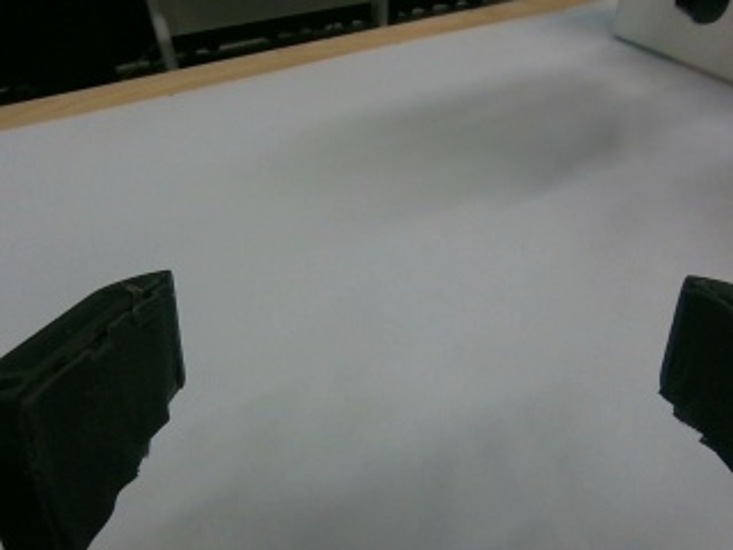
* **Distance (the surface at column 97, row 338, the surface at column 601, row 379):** 17.6 cm
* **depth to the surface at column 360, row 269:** 23.3 cm
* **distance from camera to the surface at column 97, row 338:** 7.0 cm
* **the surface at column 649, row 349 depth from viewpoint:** 19.7 cm
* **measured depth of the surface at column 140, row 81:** 43.8 cm
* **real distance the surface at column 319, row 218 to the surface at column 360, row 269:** 4.4 cm
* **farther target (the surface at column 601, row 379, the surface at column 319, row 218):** The surface at column 319, row 218
